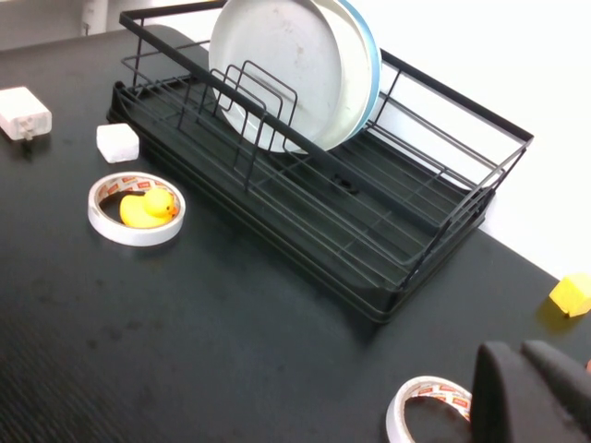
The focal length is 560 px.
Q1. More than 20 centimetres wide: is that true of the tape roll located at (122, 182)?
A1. no

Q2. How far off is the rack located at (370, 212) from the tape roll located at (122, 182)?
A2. around 28.8 centimetres

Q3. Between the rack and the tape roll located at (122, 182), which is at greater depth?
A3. the rack

